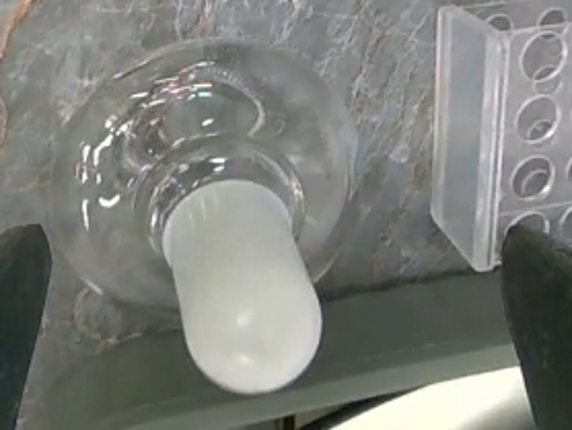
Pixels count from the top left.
Q1. Guess how far the spot at pixel (194, 46) is from the lens. Roughly is fine.
A1. It's 23 cm away.

Q2. State how much farther from the camera the spot at pixel (445, 422) is than the spot at pixel (278, 359). Roughly is fine.
A2. 12 cm.

Q3. How much distance separates the camera from the spot at pixel (350, 7)? Roughly is fine.
A3. It's roughly 23 cm from the lens.

Q4. The spot at pixel (262, 91) is how far from the camera? Roughly is fine.
A4. 23 cm from the camera.

Q5. What distance separates the spot at pixel (66, 402) from the spot at pixel (194, 46)? Roughly is fine.
A5. ~11 cm

Q6. What depth does the camera see the spot at pixel (383, 33) at? Roughly is fine.
A6. Somewhere near 24 cm.

